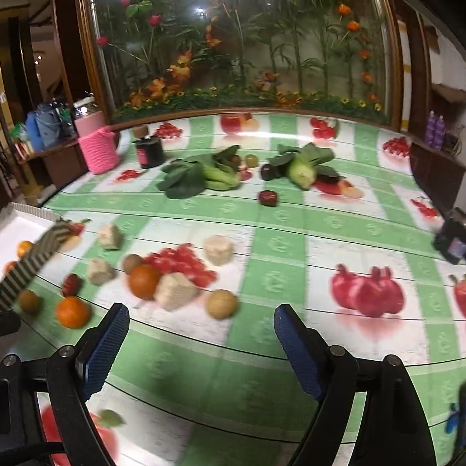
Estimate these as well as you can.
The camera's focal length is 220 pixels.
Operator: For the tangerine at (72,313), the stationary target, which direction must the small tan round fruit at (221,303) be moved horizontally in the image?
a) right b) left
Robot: b) left
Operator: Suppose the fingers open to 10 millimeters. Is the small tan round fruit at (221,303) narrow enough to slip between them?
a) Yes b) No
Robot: b) No
